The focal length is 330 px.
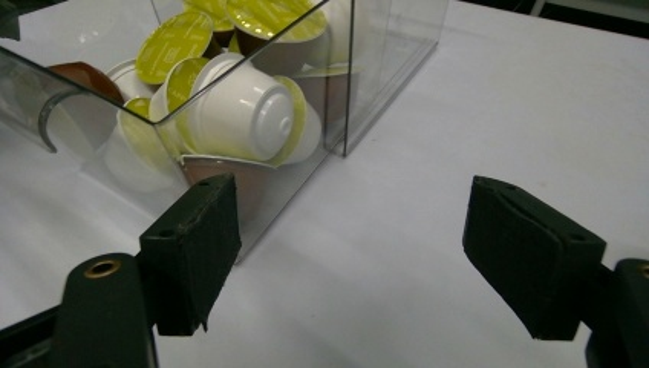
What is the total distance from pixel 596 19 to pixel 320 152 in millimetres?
2175

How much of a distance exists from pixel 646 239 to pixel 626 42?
0.262 metres

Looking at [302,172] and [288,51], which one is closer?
[288,51]

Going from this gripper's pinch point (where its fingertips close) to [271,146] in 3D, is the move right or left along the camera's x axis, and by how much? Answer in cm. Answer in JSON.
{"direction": "left", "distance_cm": 3.3}

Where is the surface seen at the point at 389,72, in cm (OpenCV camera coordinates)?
(4.6, -7.8, 23.3)

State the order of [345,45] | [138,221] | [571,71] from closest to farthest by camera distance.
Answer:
[345,45], [138,221], [571,71]

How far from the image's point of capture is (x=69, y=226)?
0.189m

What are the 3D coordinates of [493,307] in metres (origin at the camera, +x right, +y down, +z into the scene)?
(0.082, 0.060, 0.160)

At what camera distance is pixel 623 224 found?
19.2 centimetres

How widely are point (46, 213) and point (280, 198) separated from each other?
140 millimetres

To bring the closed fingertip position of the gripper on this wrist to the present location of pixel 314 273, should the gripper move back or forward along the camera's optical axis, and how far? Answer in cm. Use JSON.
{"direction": "forward", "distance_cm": 5.9}

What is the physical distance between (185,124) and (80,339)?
7.7 centimetres

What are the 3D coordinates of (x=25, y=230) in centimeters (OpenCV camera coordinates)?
(-16.9, 2.7, 18.7)

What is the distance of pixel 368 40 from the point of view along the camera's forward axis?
0.179m

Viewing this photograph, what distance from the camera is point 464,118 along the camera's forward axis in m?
0.254

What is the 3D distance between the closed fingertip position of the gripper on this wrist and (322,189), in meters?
0.097

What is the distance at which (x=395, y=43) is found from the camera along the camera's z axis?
21.8 centimetres

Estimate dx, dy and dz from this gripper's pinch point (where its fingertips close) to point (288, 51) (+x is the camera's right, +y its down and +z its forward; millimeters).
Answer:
(-23, -61, 25)

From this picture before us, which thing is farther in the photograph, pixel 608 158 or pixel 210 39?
pixel 608 158

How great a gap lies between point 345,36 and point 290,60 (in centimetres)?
3.7

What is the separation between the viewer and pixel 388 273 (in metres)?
0.171

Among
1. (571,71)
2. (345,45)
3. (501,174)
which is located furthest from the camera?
(571,71)

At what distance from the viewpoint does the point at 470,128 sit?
24.7 centimetres

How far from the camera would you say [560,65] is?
1.006ft

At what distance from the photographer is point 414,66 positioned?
0.283 m

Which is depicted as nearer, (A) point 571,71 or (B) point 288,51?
(B) point 288,51

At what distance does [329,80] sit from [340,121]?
0.117 ft
